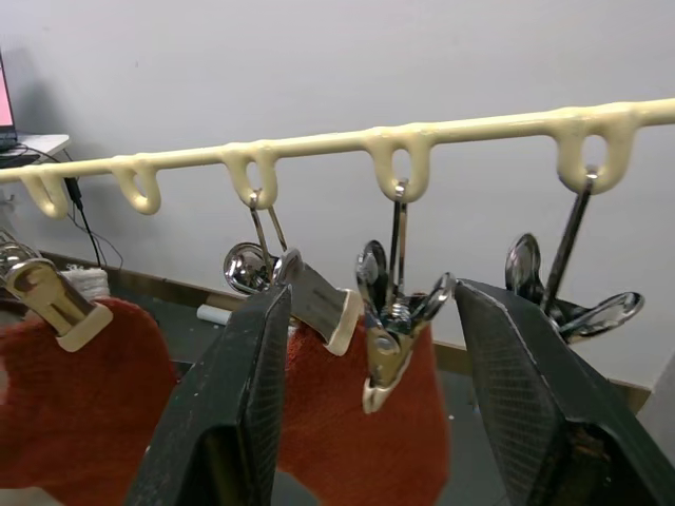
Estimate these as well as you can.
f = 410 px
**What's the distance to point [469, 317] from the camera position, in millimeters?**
98 mm

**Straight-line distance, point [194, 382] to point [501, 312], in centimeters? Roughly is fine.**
6 cm

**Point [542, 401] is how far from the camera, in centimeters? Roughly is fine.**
6 cm

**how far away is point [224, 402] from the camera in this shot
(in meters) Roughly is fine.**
0.06 m

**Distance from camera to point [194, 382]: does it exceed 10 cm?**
no

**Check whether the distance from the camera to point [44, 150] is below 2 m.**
yes

